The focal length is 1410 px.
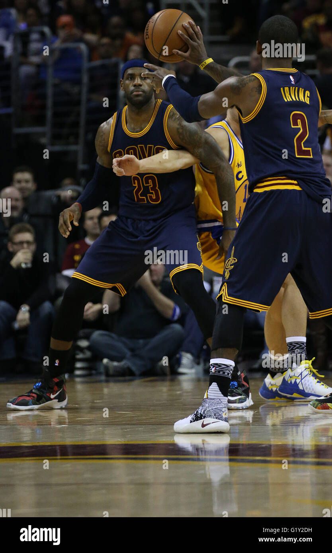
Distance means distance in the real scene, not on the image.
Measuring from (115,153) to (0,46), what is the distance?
44.5 ft

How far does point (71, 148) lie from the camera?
816 inches

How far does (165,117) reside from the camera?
9406 mm

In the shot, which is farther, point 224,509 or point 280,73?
point 280,73

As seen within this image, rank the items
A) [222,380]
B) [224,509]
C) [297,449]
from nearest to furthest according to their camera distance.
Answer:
1. [224,509]
2. [297,449]
3. [222,380]

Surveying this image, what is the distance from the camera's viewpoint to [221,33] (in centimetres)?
2600

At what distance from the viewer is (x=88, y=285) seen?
921 cm

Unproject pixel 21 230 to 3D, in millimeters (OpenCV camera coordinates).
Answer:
(-1543, -492, 15125)

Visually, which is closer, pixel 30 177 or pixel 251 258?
pixel 251 258

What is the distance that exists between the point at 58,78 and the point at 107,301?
7.32m

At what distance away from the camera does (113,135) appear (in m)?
9.59

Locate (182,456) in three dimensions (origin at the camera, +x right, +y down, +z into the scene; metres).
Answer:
(0.07, 0.75, 5.91)

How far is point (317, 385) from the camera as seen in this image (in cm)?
910

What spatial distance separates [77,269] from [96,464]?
3748 millimetres

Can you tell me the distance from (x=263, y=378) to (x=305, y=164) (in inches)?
234

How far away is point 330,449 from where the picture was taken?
5977 mm

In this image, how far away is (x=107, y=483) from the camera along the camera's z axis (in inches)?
199

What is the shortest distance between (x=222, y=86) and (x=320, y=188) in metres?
0.77

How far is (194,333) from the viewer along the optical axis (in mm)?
15141

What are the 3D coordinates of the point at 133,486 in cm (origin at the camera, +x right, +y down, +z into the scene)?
(-11, 74, 496)

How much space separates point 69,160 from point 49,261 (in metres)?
5.80

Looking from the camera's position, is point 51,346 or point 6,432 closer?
point 6,432

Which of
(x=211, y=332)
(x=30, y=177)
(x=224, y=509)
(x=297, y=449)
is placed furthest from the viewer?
(x=30, y=177)
